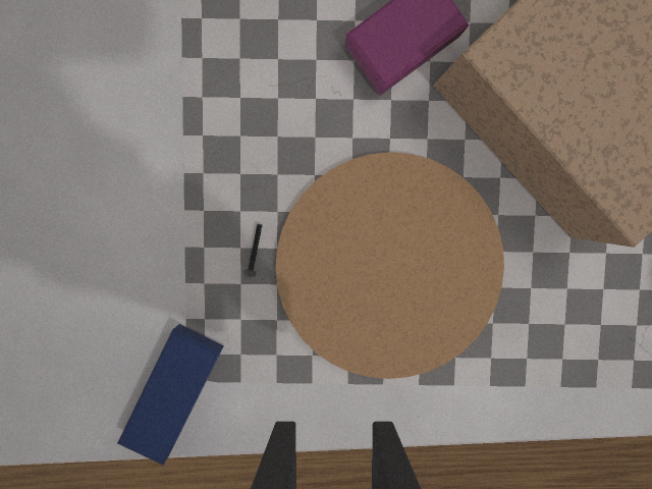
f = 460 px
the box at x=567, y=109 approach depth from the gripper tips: 4.4 cm
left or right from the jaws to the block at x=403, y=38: right
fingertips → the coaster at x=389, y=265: 9.7 cm
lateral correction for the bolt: 3.5 cm to the left
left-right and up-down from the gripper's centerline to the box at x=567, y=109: 8.2 cm to the right, then 10.3 cm up
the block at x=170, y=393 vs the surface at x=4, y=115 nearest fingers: the block at x=170, y=393
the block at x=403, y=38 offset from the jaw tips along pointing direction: 7.2 cm
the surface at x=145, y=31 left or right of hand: left
